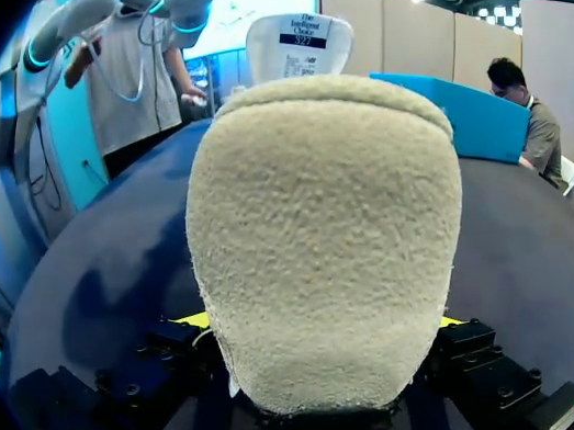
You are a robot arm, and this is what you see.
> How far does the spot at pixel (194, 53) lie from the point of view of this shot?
1.409 m
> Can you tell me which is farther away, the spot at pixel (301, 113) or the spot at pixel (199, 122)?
the spot at pixel (199, 122)
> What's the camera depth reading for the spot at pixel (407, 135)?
0.042 m
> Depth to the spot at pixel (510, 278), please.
0.116 m
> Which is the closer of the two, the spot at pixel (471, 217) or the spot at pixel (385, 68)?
the spot at pixel (471, 217)
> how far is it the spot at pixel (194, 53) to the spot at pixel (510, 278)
2.091 m
